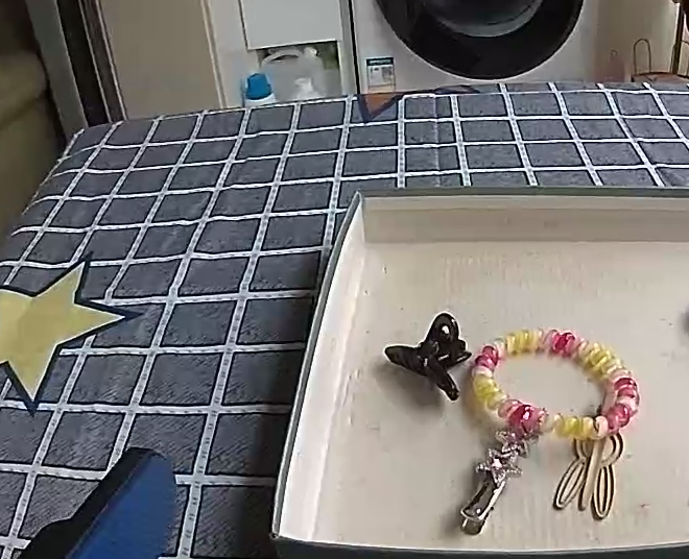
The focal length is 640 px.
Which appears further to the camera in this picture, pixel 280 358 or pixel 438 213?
pixel 438 213

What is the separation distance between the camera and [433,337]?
0.913ft

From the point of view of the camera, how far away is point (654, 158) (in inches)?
16.21

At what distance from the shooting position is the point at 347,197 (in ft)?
1.36

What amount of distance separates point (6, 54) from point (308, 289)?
3.790 ft

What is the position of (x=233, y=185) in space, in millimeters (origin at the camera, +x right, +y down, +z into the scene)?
(-79, -66, 447)

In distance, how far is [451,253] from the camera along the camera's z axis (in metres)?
0.35

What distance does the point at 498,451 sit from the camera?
23.7 centimetres

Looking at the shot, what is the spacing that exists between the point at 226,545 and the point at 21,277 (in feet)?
0.83

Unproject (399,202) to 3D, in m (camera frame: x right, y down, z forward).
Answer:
(0.030, -0.042, 0.350)

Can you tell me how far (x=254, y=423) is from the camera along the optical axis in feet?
0.92

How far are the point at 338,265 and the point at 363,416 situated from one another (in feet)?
0.26

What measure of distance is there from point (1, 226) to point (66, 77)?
341 millimetres

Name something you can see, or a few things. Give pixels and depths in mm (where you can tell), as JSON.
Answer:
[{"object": "tray", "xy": [656, 212], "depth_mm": 325}, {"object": "pink-and-yellow bead bracelet", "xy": [556, 382]}, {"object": "checked tablecloth", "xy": [248, 203], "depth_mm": 425}, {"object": "silver star clip", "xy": [497, 478], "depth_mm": 229}, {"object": "gold clip", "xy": [590, 475], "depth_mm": 228}]

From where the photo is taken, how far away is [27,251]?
1.359ft

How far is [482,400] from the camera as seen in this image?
0.842 ft

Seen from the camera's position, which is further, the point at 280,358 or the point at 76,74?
the point at 76,74

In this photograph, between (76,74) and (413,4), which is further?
(413,4)
